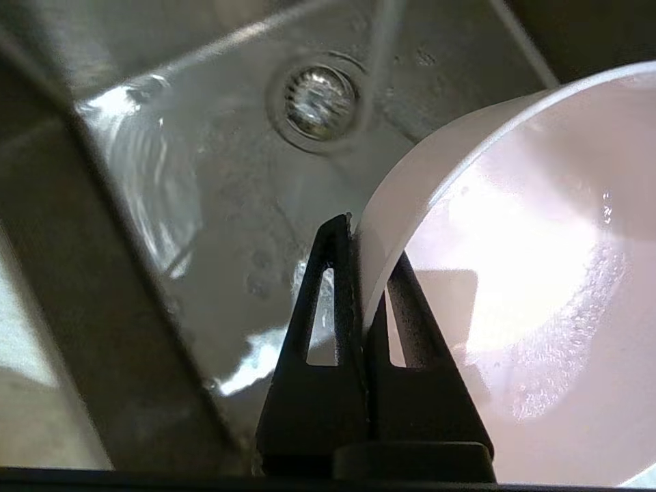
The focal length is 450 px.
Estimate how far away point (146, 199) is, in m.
0.448
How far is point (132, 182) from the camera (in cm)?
45.0
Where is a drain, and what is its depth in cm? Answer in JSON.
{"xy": [313, 96], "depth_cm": 47.2}
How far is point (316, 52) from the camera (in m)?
0.479
